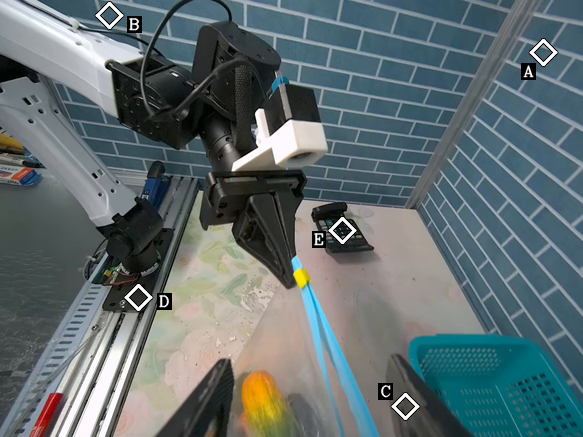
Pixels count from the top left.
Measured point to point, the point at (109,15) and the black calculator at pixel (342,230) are 666 millimetres apart.
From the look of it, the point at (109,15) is 532 millimetres from the camera.
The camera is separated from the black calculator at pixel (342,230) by 671 millimetres.
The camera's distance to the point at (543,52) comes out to 491 millimetres.
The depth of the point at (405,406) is 71 millimetres.
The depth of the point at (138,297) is 484 millimetres.
